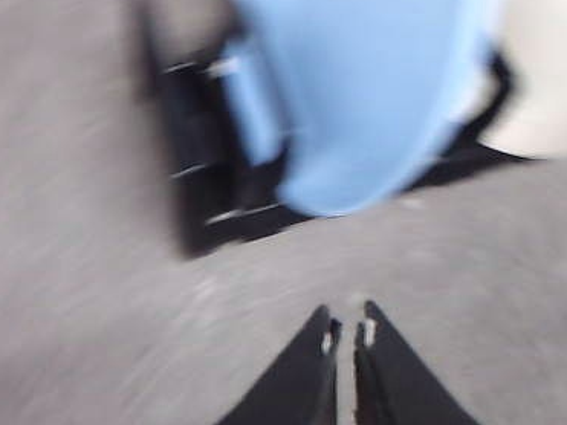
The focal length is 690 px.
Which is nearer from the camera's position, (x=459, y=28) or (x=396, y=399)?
(x=396, y=399)

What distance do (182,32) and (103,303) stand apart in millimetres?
186

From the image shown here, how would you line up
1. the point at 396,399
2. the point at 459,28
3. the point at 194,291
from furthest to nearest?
the point at 194,291, the point at 459,28, the point at 396,399

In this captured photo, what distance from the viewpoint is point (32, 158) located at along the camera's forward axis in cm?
39.3

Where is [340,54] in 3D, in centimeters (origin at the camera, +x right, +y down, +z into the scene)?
(2.9, -8.2, 35.4)

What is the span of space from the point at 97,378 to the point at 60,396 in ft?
0.06

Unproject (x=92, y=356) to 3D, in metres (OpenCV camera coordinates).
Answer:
(-0.088, 0.067, 0.341)

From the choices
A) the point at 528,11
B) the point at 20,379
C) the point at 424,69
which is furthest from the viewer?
the point at 528,11

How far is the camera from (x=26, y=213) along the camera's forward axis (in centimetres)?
37.6

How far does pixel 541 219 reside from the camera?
0.39 m

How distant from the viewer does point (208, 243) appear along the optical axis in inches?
14.29

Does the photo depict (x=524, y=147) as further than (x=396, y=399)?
Yes

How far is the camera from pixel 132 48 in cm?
43.8

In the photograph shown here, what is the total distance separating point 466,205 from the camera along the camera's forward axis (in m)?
0.39

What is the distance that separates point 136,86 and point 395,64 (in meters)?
0.18

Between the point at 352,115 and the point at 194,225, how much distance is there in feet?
0.31

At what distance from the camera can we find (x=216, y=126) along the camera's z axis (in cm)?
38.2

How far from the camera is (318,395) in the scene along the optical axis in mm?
94

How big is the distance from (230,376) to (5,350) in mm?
103

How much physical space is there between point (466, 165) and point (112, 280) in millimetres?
201

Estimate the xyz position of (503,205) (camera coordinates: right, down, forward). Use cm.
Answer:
(12.7, -0.4, 39.3)

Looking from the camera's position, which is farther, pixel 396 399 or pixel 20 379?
pixel 20 379

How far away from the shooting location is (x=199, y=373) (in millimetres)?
339
